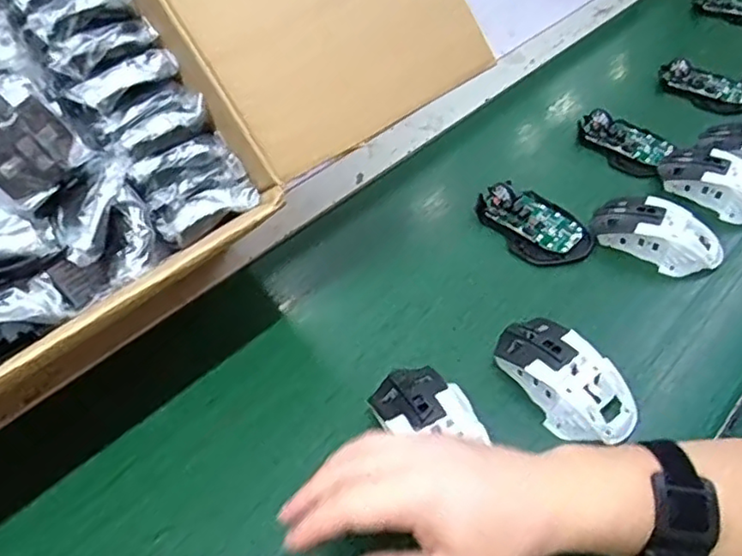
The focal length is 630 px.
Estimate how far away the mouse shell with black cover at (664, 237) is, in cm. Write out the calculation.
Opposite edges: (600, 206), (721, 263)
Real size ~ 12.2 cm
Size in the image = sqrt((721 - 600)**2 + (263 - 206)**2) = 134 px
Distance = focal length * real size / size in the image = 630 * 12.2 / 134 = 57.4 cm
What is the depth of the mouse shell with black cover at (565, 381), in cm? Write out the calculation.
Opposite edges: (521, 321), (617, 444)
Real size ~ 11.7 cm
Size in the image = sqrt((617 - 521)**2 + (444 - 321)**2) = 156 px
Distance = focal length * real size / size in the image = 630 * 11.7 / 156 = 47.2 cm
